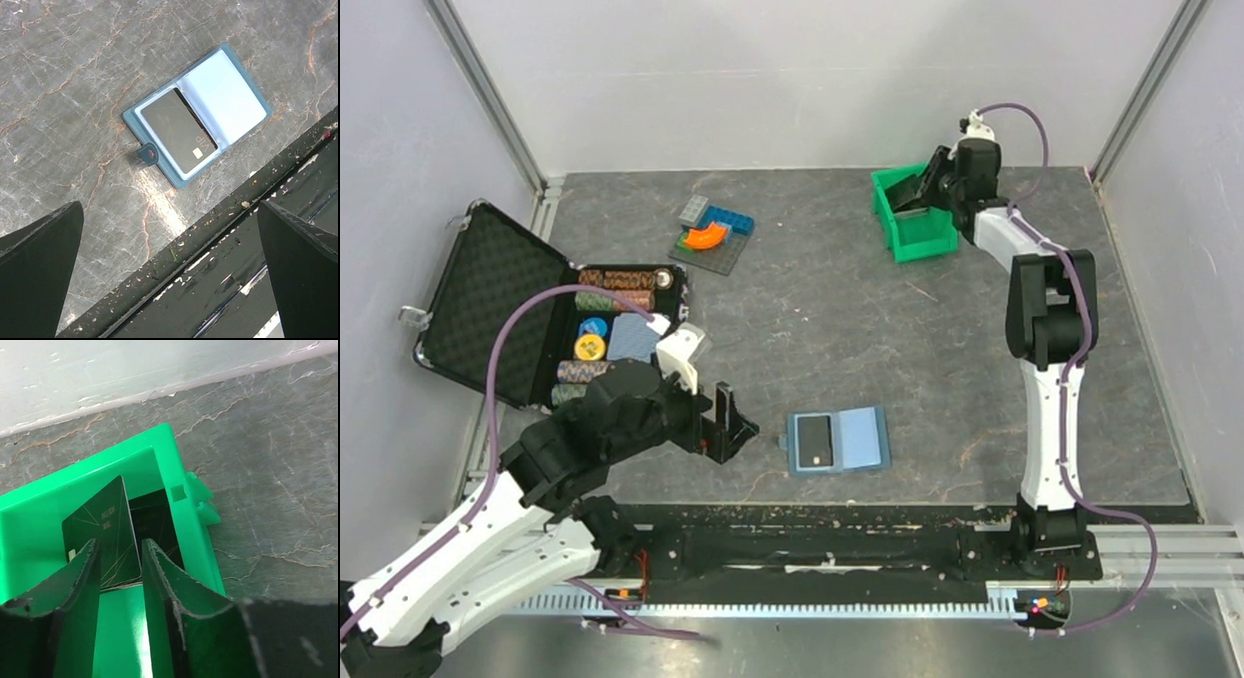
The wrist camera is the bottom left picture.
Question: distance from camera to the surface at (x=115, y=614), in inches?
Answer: 8.3 inches, roughly.

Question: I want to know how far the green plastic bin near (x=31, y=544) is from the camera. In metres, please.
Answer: 0.178 metres, roughly.

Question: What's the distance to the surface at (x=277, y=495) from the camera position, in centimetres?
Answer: Looks like 19.9 centimetres.

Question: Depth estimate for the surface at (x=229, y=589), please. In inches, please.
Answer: It's 7.8 inches away.

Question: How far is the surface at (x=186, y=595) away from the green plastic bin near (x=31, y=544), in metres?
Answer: I'd say 0.132 metres.

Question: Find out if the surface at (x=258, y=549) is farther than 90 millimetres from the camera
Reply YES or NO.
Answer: YES

